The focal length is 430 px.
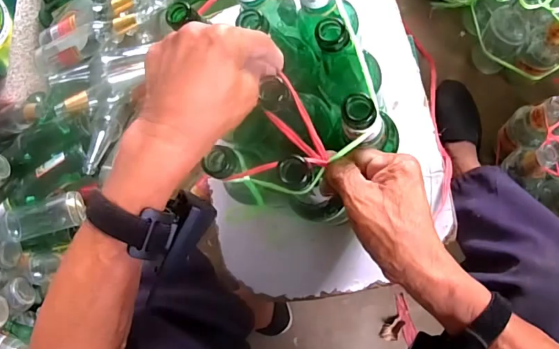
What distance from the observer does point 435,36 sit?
769mm

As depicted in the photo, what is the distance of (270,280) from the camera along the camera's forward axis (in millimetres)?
568

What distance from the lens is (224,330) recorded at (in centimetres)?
47.3

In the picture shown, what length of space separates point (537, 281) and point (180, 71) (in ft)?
1.070

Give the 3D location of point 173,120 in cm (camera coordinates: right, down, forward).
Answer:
(-6.9, -3.7, 27.5)

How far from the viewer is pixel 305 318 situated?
782 mm

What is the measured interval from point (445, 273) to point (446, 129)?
0.468m

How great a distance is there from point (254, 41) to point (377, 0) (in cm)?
36.2

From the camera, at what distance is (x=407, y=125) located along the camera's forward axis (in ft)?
1.828

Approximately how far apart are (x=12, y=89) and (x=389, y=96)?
81.7 centimetres

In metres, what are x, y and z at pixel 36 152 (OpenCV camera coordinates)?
(-0.505, -0.058, 0.789)

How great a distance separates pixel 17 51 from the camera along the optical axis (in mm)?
856

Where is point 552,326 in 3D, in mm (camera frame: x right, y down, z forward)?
(217, 111, 268)

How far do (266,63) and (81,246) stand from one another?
0.670 ft

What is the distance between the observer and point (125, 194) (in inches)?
10.71

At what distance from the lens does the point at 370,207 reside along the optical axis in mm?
295

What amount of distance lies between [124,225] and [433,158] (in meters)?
0.417

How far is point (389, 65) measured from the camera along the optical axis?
0.569m
